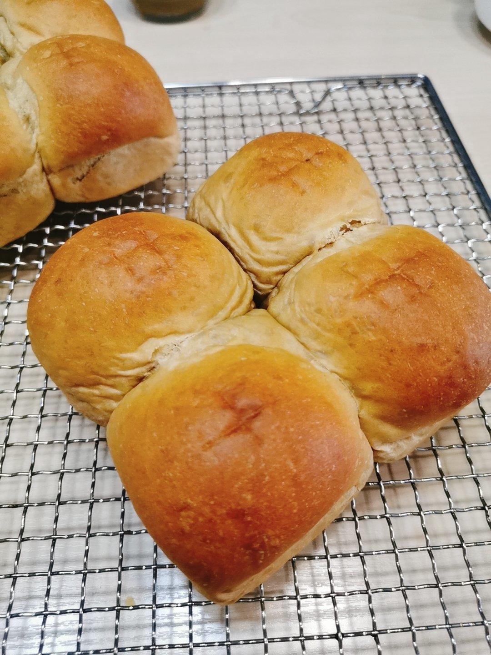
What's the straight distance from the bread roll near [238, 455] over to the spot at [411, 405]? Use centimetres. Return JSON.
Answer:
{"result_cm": 5.8}
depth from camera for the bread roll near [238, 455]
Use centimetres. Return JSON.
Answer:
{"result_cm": 18.9}
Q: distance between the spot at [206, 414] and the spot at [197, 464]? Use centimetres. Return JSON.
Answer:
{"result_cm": 1.4}
